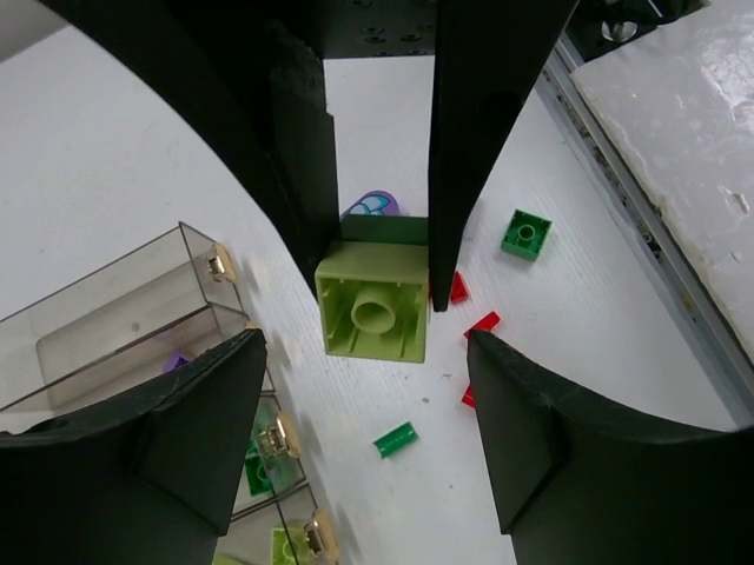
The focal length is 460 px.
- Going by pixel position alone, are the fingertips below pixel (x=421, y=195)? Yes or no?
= yes
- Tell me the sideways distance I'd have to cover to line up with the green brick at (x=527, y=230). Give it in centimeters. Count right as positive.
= 12.8
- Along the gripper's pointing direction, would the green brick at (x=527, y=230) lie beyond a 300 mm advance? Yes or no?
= no
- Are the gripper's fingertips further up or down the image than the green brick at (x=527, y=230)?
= down
